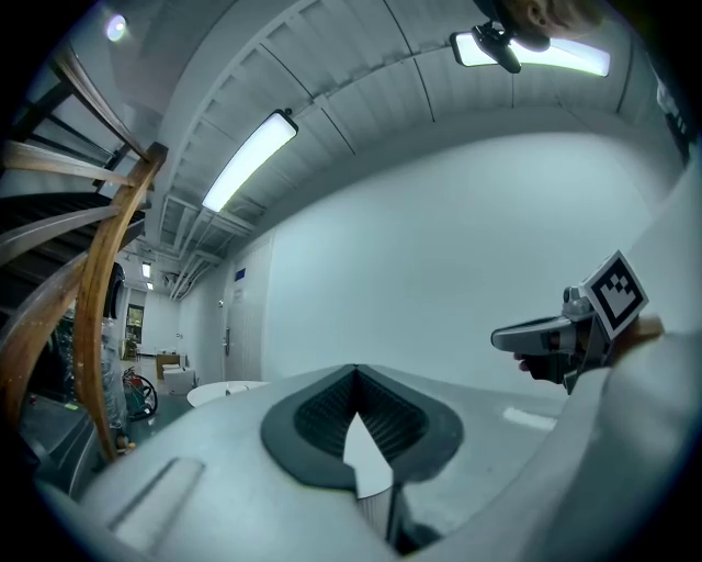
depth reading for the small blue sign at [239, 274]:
173.6 cm
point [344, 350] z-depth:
84.8 cm
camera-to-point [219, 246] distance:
209.0 cm
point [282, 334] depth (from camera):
112.4 cm
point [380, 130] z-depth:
101.3 cm
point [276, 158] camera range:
118.8 cm
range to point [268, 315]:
125.6 cm
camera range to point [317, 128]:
98.6 cm
